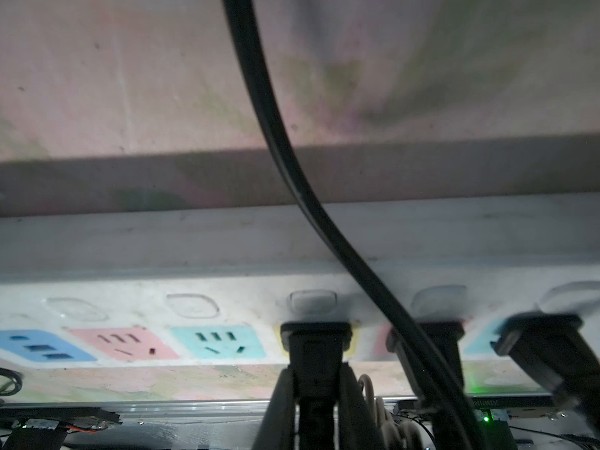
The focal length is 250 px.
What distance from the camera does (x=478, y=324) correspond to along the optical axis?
0.087m

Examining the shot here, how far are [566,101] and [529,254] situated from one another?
0.136 ft

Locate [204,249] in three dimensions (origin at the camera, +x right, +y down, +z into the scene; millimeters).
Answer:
(-28, 7, 76)

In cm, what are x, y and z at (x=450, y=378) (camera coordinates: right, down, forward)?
(3.8, 3.6, 6.2)

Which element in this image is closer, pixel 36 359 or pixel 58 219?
pixel 58 219

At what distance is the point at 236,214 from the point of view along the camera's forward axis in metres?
0.085

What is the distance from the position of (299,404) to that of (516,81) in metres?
0.106

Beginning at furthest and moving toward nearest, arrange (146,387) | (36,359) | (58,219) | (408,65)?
(146,387) → (36,359) → (58,219) → (408,65)

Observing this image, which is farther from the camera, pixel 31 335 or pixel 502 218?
pixel 31 335

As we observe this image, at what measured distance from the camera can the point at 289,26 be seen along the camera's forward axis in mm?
61

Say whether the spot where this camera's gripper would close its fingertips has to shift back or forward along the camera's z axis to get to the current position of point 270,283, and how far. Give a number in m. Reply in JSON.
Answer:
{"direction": "back", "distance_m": 0.021}

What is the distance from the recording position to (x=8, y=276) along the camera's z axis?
79mm

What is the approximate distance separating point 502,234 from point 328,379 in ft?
0.219

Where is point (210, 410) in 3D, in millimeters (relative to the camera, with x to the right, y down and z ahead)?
(-124, 239, 347)

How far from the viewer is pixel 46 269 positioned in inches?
3.06

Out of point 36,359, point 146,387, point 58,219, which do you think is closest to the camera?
point 58,219

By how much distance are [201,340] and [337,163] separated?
0.080 m

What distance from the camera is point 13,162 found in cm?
8.9

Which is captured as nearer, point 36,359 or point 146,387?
point 36,359

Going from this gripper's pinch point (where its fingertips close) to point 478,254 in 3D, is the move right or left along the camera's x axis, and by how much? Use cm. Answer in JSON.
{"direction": "right", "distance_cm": 4.6}

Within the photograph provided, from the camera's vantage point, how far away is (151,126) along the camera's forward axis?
7.9 cm

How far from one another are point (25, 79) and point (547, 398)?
0.483 m

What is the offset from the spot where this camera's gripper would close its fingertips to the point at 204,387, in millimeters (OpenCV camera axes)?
(-107, 110, 178)

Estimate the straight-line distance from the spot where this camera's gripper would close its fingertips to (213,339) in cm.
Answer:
3.9

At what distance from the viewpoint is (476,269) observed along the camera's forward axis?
6.9 centimetres

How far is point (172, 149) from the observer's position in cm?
8.4

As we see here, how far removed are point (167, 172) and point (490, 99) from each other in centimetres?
10.3
